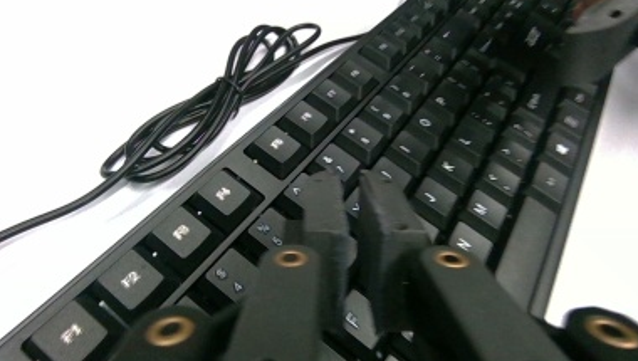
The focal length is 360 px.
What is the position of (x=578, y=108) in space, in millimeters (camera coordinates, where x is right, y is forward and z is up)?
(139, 195, 39)

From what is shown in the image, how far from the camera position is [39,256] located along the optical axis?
0.122 meters

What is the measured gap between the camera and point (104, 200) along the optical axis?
0.449ft

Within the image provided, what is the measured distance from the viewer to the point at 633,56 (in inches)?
10.62

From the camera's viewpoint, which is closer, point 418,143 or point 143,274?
point 143,274

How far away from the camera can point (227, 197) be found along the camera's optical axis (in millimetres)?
122

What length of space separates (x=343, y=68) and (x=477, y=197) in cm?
8.2

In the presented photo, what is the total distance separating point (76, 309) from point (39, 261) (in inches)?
1.52

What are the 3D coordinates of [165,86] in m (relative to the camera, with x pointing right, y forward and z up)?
(-0.074, 0.173, 0.045)

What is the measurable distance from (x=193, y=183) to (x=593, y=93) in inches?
8.74

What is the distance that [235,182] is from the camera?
126 mm

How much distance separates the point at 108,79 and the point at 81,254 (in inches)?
3.43

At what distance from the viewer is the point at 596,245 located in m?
0.165

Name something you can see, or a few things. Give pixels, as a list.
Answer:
- cable [203,113]

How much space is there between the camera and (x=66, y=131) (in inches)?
5.88

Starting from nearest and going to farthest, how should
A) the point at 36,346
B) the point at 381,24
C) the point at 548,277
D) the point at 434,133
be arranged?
the point at 36,346
the point at 548,277
the point at 434,133
the point at 381,24

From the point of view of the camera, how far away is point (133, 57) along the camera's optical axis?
0.587 ft

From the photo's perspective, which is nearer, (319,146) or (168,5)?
(319,146)
